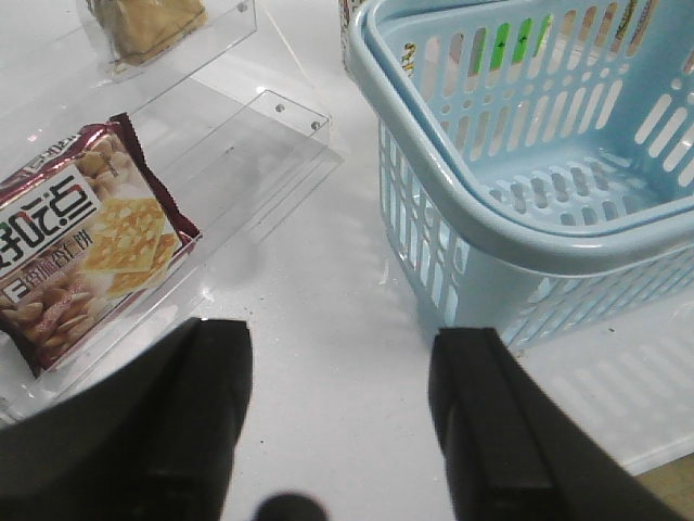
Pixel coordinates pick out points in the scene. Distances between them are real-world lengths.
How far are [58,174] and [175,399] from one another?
28.9 centimetres

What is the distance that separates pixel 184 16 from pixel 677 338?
18.06 inches

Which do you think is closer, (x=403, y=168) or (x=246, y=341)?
(x=246, y=341)

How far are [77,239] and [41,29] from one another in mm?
437

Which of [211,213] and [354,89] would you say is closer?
[211,213]

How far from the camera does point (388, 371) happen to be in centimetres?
38.6

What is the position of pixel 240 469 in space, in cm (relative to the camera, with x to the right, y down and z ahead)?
(-6.9, 14.9, 34.2)

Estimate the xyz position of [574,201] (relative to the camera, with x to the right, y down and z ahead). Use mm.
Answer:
(203, -31, 480)

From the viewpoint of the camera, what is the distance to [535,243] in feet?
0.741

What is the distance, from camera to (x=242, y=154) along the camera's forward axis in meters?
0.523

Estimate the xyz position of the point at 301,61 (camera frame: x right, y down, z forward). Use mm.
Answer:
(-54, -204, 622)

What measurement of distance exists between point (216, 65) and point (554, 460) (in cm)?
61.1

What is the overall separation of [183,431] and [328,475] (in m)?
0.288

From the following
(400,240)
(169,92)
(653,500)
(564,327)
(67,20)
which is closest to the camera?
(653,500)

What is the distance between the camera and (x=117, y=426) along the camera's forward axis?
0.074m

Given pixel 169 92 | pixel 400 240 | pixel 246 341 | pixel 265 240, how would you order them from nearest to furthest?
1. pixel 246 341
2. pixel 400 240
3. pixel 265 240
4. pixel 169 92

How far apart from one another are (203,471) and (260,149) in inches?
18.62

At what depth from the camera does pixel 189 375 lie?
0.095m

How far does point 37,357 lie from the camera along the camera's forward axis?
13.85 inches

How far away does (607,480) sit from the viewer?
7.0cm

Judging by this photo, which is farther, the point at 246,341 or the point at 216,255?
the point at 216,255

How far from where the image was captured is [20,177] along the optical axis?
32.8 cm

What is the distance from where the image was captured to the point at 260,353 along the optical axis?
0.393 metres
